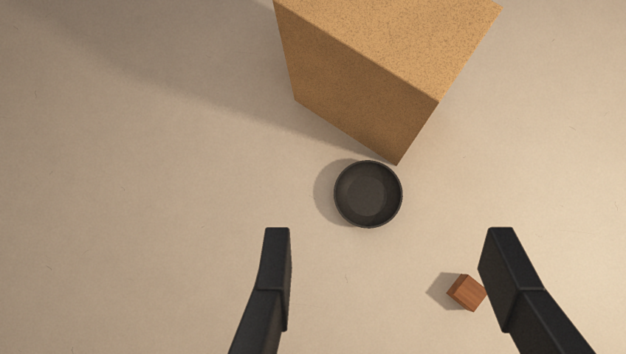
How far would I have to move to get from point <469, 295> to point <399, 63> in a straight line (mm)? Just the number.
281

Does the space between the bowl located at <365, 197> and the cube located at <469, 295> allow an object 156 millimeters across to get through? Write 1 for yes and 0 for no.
0

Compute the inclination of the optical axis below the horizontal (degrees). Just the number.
79

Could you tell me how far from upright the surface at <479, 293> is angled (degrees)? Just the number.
90

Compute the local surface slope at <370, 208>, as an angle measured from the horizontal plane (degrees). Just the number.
0

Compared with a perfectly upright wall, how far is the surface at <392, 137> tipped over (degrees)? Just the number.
0

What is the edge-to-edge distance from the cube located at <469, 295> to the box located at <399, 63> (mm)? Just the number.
146

